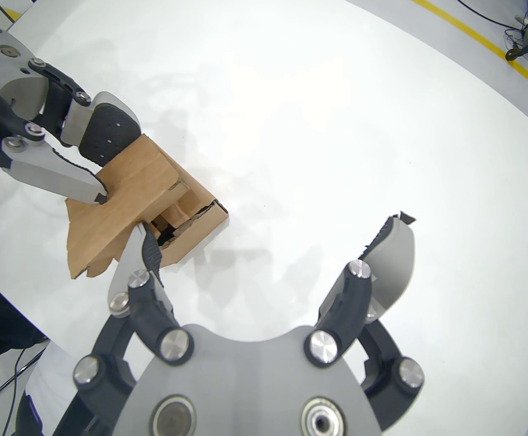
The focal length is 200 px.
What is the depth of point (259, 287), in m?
0.218
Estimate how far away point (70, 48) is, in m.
0.259
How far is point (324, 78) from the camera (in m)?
0.252
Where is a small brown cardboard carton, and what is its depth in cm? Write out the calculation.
Pixel: (149, 188)
Edges: (71, 275), (188, 173)
Span in pixels = sqrt((188 - 71)^2 + (275 - 173)^2) = 155 px
Actual span ≈ 9.6 cm
Distance = focal length * actual span / span in pixels = 200 * 9.6 / 155 = 12.4 cm
